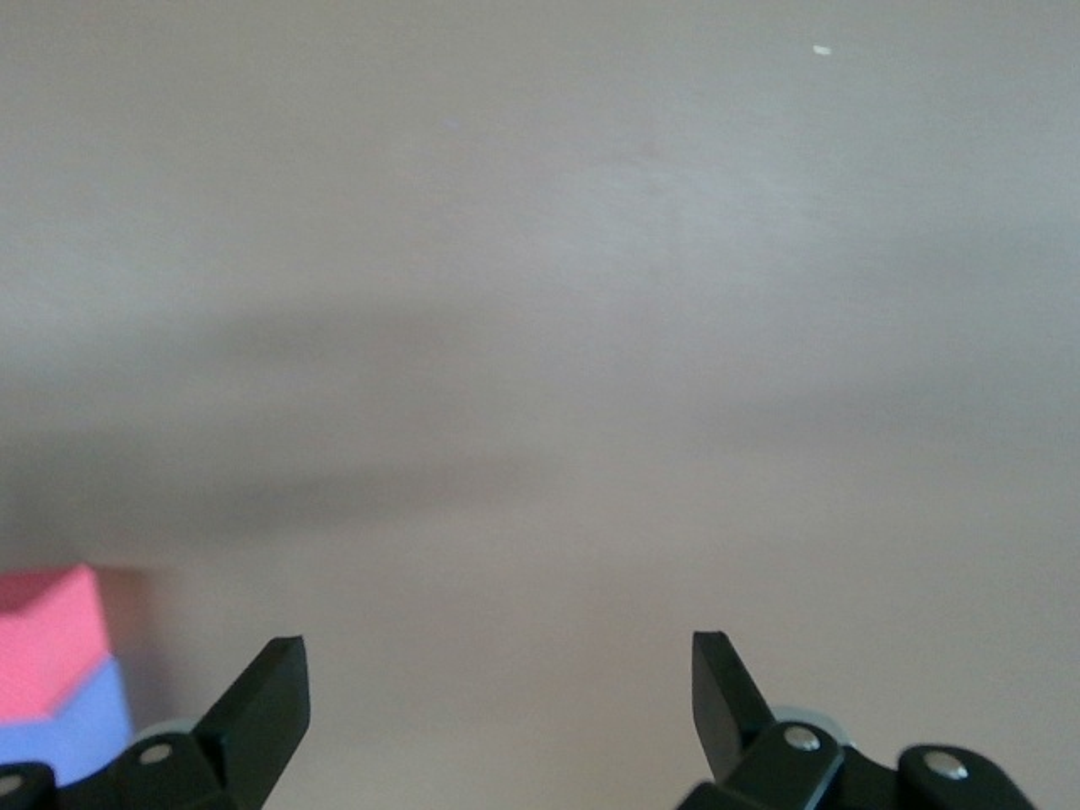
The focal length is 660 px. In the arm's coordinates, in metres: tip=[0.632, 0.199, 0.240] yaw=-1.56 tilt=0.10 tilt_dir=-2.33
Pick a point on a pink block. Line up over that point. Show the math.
Pink block: at (54, 640)
Where the gripper would land: (493, 431)
Offset right in the picture ≈ -0.244 m
Offset up in the picture ≈ -0.100 m
Picture right, in the arm's axes = (cos(yaw), sin(yaw)) = (cos(-1.56), sin(-1.56)) = (0.011, -1.000)
Picture up, in the arm's axes = (-sin(yaw), cos(yaw)) = (1.000, 0.011)
Move = offset right · picture right + offset up · picture up = -0.244 · (0.011, -1.000) + (-0.100) · (1.000, 0.011) = (-0.103, 0.243) m
Target = tip + move = (0.632, 0.199) + (-0.103, 0.243) = (0.529, 0.442) m
Distance to move = √((-0.103)² + 0.243²) = 0.264 m
Lined up before moving (within 0.02 m)? 0.264 ≥ 0.02, so no
